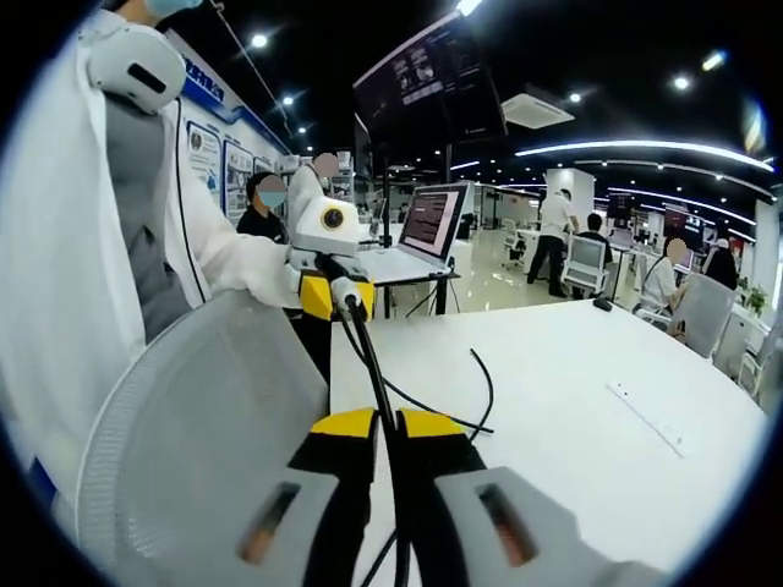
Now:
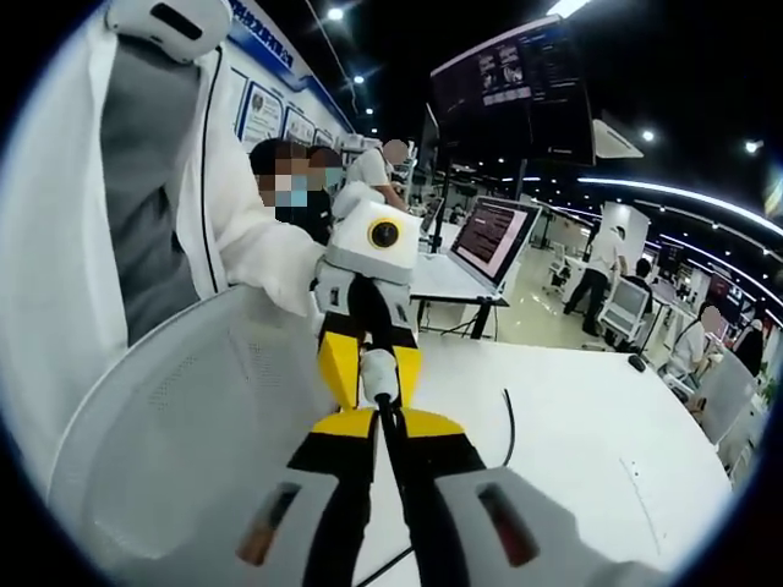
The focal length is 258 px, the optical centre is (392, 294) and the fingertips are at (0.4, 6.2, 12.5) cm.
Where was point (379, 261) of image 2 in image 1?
[333, 239]
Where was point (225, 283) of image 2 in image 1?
[211, 294]
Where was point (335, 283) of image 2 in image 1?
[303, 258]
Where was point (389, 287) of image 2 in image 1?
[345, 259]
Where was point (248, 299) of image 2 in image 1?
[236, 301]
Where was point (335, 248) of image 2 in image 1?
[299, 235]
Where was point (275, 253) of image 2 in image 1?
[251, 257]
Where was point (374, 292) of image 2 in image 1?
[334, 263]
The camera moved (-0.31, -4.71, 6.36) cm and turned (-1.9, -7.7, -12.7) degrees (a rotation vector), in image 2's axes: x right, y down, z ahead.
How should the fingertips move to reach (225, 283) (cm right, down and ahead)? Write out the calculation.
Same point in image 1: (211, 294)
Lens distortion: too large to triangulate
Depth ≈ 27.2 cm
Right of the camera ≈ -20.7 cm
Down from the camera ≈ -1.4 cm
From the fingertips = (right, down, depth) - fingertips = (-20.7, -1.4, 27.2) - (0.4, 6.2, 12.5) = (-21.1, -7.6, 14.7) cm
Between the fingers? no
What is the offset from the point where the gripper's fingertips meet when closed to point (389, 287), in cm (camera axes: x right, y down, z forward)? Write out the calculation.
Same point in image 1: (345, 259)
Lens distortion: small
Without the rotation = (345, 259) rotated by (1.9, 7.7, 12.7) degrees = (389, 245)
Shift in y = 245 - 287 = -42 px
Pixels from centre = 245 - 294 = -49 px
Depth = (focal length · move down - pixels from centre · move ahead) / shift = (258 · (-4.71) - (-49) · 6.36) / (-42) = (-1215.18 - (-311.64)) / (-42) = -903.54 / (-42) = 21.5 cm
Right of the camera = (x - centre x) · depth / focal length = (389 - 392) · 21.5 / 258 = -0.2 cm
Down from the camera = (y - centre y) · depth / focal length = (287 - 294) · 21.5 / 258 = -0.6 cm
From the fingertips = (right, down, depth) - fingertips = (-0.2, -0.6, 21.5) - (0.4, 6.2, 12.5) = (-0.6, -6.8, 9.0) cm
Between the fingers? no
